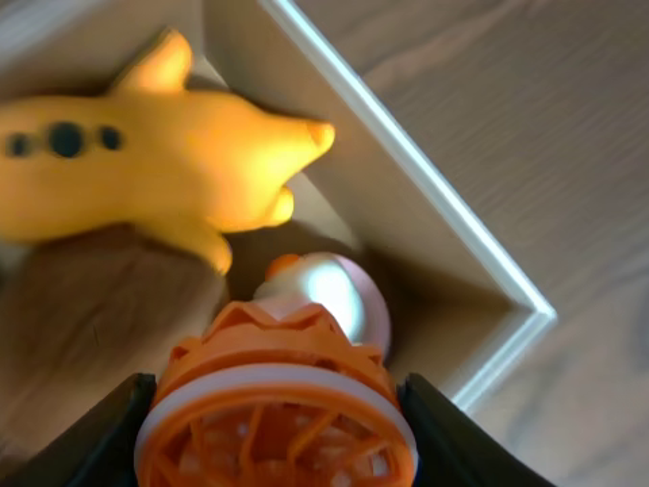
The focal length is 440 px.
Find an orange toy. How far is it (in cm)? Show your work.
Location: (275, 414)
Opposite edges: (156, 395), (395, 395)
Apparent size = 395 − 156 = 239 px
Real size ≈ 4.1 cm
Distance from the camera = focal length × real size ÷ apparent size = 440 × 4.1 ÷ 239 = 7.5 cm
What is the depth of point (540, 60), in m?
0.273
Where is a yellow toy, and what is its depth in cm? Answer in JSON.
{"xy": [158, 156], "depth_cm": 16.8}
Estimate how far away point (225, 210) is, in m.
0.182
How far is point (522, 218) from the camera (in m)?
0.260
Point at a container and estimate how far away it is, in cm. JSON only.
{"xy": [383, 214], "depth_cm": 19.7}
